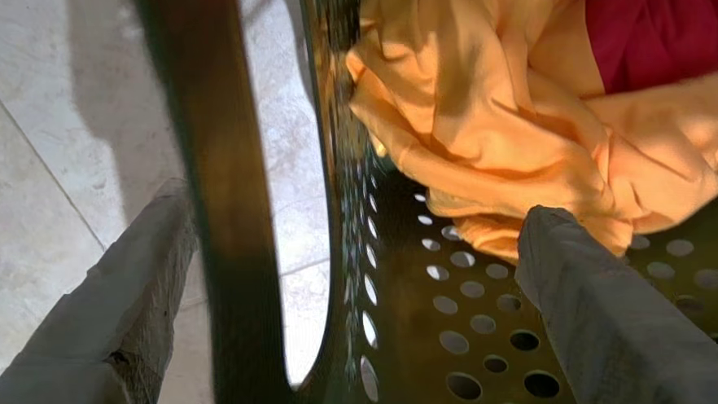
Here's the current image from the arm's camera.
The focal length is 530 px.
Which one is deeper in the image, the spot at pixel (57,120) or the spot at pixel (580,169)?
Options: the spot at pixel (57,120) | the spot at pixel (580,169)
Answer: the spot at pixel (57,120)
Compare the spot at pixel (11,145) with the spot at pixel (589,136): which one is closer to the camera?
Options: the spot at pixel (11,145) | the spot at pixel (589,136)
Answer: the spot at pixel (589,136)
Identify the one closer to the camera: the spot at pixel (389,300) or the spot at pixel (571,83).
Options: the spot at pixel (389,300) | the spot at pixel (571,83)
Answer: the spot at pixel (389,300)
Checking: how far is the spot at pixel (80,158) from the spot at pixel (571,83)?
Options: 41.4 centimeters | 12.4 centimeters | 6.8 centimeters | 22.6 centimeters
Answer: 41.4 centimeters
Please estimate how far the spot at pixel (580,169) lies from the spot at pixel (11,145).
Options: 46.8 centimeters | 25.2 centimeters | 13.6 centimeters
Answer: 46.8 centimeters
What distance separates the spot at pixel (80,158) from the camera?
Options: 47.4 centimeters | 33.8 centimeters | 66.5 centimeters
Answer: 47.4 centimeters
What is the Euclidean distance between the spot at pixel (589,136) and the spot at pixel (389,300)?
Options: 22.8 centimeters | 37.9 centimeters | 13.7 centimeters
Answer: 13.7 centimeters
